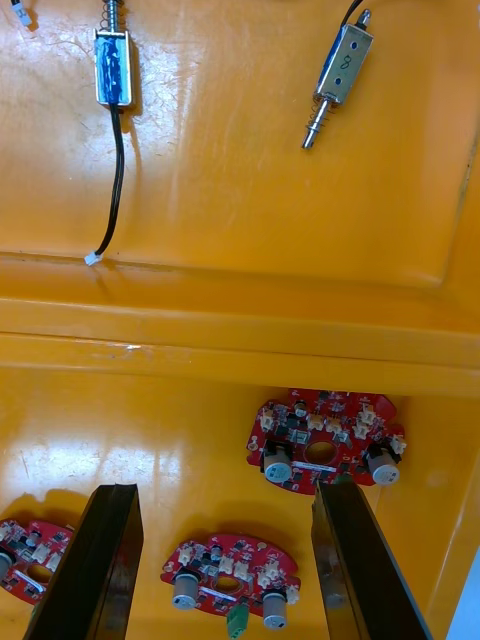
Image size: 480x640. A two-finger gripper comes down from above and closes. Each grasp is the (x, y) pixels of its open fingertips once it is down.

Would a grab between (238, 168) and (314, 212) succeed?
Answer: No

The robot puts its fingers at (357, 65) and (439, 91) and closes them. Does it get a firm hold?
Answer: No

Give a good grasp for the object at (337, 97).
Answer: [[291, 79], [360, 111]]

